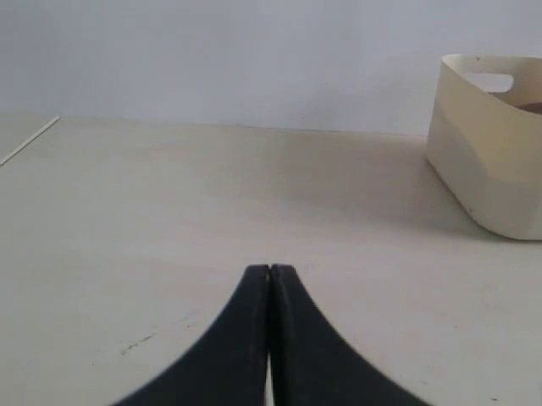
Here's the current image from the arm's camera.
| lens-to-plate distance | Not found |
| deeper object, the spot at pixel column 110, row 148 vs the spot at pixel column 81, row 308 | The spot at pixel column 110, row 148 |
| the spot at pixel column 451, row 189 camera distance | 51.6 centimeters |
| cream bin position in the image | column 488, row 144 |
